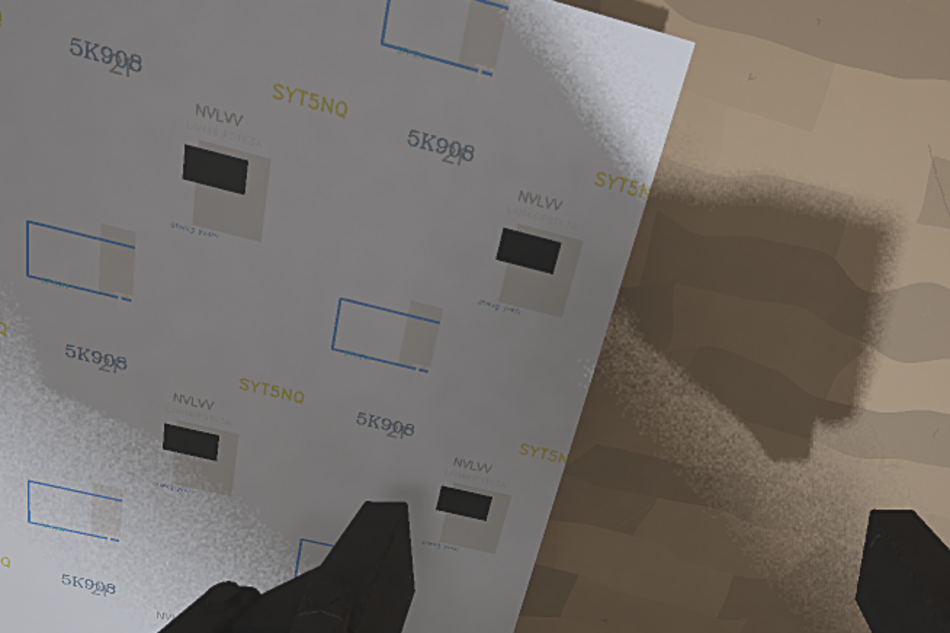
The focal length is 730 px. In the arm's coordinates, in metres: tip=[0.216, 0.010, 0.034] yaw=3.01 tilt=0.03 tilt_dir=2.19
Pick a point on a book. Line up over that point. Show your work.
Book: pixel (276, 298)
Spot straight below the gripper: (624, 467)
Error right in the image: about -0.067 m
Error up in the image: about 0.044 m
Image right, in the arm's axes = (cos(yaw), sin(yaw)) = (cos(3.01), sin(3.01)) = (-0.991, 0.131)
Image up, in the arm's axes = (-sin(yaw), cos(yaw)) = (-0.131, -0.991)
Move = error right * image right + error up * image up = -0.067 * (-0.991, 0.131) + 0.044 * (-0.131, -0.991) = (0.061, -0.052) m
Target = tip + move = (0.216, 0.010) + (0.061, -0.052) = (0.277, -0.042) m
Length of the move = sqrt(0.061^2 + (-0.052)^2) = 0.080 m
Lined up to begin with (within 0.02 m)? 0.080 >= 0.02, so no
